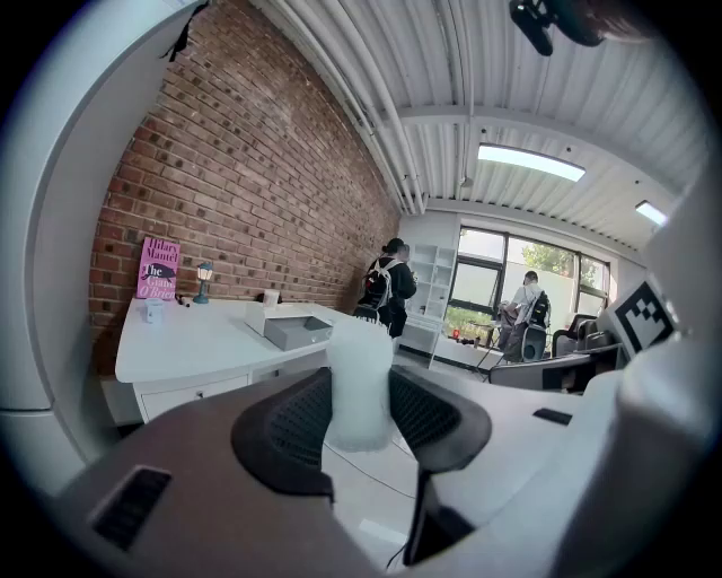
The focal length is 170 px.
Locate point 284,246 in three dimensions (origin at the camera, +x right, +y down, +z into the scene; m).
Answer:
(-0.508, -0.270, 1.083)

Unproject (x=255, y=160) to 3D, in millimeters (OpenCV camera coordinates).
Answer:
(-582, -701, 733)

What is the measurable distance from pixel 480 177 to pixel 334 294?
2691 millimetres

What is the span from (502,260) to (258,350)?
3.917m

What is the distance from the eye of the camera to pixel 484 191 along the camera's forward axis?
226.8cm

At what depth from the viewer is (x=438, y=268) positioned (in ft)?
8.675

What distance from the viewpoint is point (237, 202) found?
73.0 cm

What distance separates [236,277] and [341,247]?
1040mm

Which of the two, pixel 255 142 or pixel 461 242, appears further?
pixel 461 242

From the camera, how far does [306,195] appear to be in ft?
3.716

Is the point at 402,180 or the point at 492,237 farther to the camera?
the point at 492,237

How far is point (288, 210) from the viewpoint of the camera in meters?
1.034

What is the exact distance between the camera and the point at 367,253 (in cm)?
223.2

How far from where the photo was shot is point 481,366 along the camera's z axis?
2.399 m

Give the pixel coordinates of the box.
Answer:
[295, 331]

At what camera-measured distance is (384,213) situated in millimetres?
2465

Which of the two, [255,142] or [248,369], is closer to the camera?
[248,369]

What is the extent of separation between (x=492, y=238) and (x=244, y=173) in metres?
3.939
